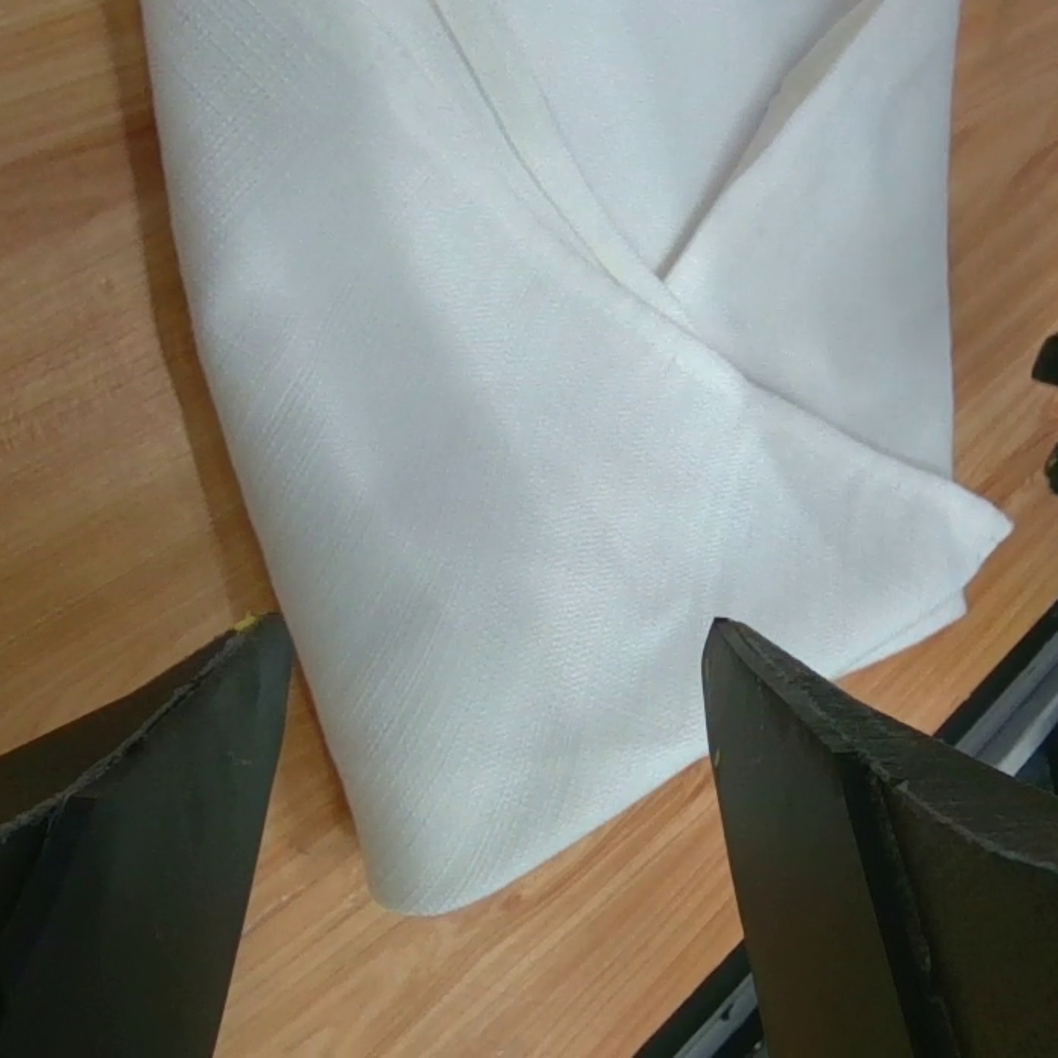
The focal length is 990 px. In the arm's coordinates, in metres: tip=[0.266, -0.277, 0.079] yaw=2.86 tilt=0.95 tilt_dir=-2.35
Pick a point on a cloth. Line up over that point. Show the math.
Cloth: at (556, 187)
Spot straight below the gripper: (356, 601)
Gap right in the picture ≈ 0.059 m
Gap up in the picture ≈ 0.089 m
Picture right, in the arm's axes = (cos(yaw), sin(yaw)) = (cos(2.86), sin(2.86)) = (-0.961, 0.278)
Picture up, in the arm's axes = (-sin(yaw), cos(yaw)) = (-0.278, -0.961)
Move = gap right * picture right + gap up * picture up = 0.059 * (-0.961, 0.278) + 0.089 * (-0.278, -0.961) = (-0.081, -0.069) m
Target = tip + move = (0.266, -0.277) + (-0.081, -0.069) = (0.185, -0.346) m
Length of the move = sqrt((-0.081)^2 + (-0.069)^2) = 0.106 m
Lined up before the move (within 0.02 m)? 0.106 >= 0.02, so no
